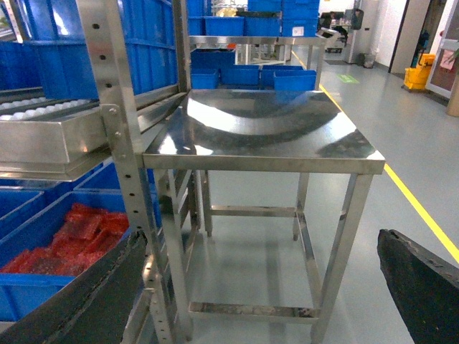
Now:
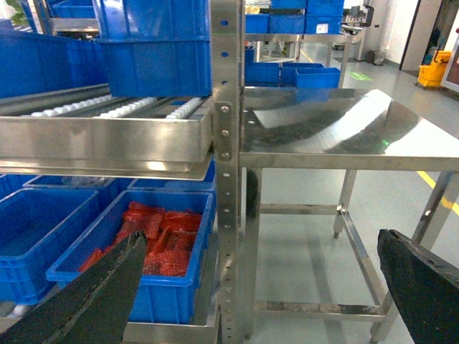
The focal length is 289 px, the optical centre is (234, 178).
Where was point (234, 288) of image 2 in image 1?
[159, 289]
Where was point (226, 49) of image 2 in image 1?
[103, 52]
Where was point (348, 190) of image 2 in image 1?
[302, 192]
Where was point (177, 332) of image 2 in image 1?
hidden
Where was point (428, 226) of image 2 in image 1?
[344, 226]
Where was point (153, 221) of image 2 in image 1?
[91, 222]
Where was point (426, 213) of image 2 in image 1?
[342, 213]
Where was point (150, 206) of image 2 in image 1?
[93, 207]
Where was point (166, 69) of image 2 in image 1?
hidden
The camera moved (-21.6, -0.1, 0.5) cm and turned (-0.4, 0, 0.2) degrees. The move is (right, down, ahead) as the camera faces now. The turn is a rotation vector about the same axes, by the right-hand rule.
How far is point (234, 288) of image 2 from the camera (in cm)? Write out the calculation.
Same point in image 1: (159, 289)
Lens distortion: small
With the camera's turn undone = (159, 289) rotated by (0.4, 0, -0.2) degrees = (160, 287)
Disparity in x = 160 - 234 = -74 px
Pixels from centre = 160 - 234 = -74 px
Depth = (focal length × move right - pixels from centre × move ahead) / disparity = (289 × (-21.6) - (-74) × 0.5) / (-74) = (-6242.4 - (-37)) / (-74) = -6205.4 / (-74) = 83.9 cm
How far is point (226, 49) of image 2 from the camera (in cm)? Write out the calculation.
Same point in image 1: (103, 52)
Lens distortion: small
With the camera's turn undone = (103, 52) rotated by (0.4, 0, -0.2) degrees = (102, 50)
Disparity in x = 102 - 226 = -124 px
Pixels from centre = 102 - 234 = -132 px
Depth = (focal length × move right - pixels from centre × move ahead) / disparity = (289 × (-21.6) - (-132) × 0.5) / (-124) = (-6242.4 - (-66)) / (-124) = -6176.4 / (-124) = 49.8 cm
